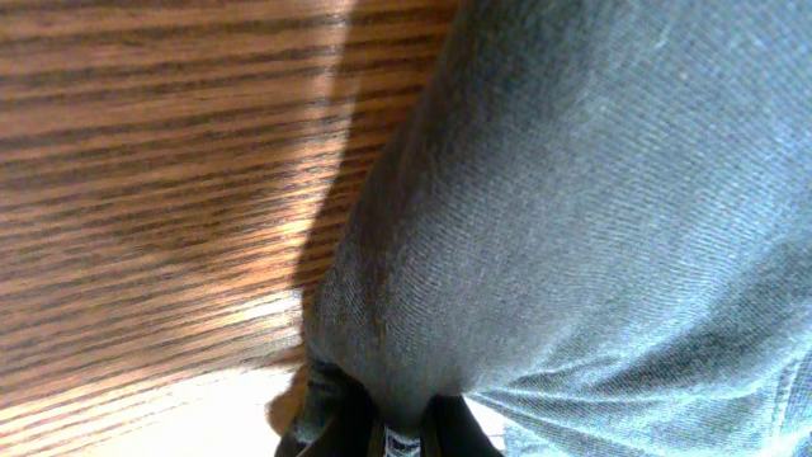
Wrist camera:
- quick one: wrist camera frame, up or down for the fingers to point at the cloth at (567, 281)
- up
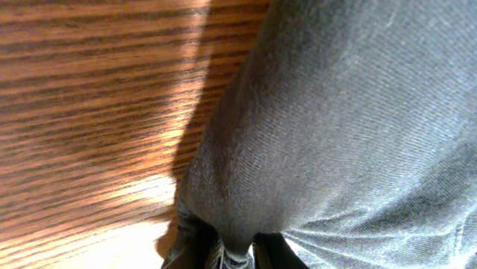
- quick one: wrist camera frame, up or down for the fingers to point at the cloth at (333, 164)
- up
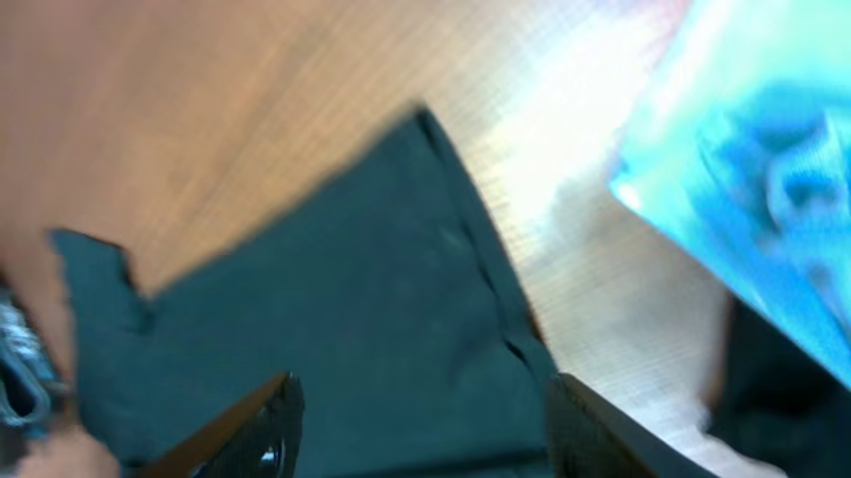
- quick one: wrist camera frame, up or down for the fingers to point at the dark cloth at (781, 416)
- down
